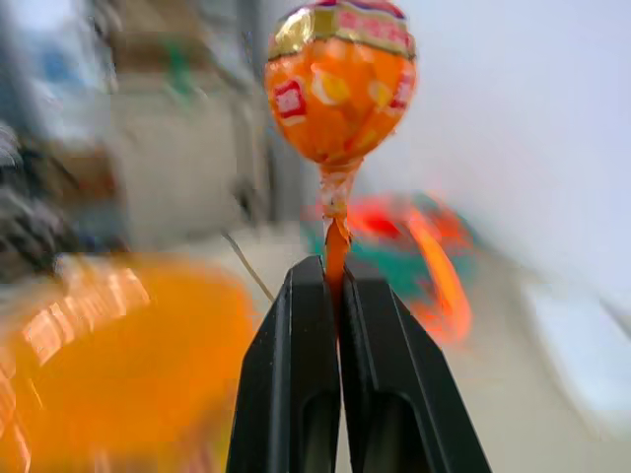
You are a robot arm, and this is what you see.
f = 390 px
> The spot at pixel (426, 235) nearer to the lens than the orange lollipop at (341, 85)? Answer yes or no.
No
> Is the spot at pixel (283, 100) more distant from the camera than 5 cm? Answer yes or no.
Yes
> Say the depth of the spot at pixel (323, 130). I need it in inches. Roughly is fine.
~3 in
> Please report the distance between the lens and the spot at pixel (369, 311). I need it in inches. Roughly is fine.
~3 in
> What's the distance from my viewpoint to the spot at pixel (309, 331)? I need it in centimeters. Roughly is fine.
~6 cm
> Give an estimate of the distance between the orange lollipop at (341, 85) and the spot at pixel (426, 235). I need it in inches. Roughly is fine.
~17 in
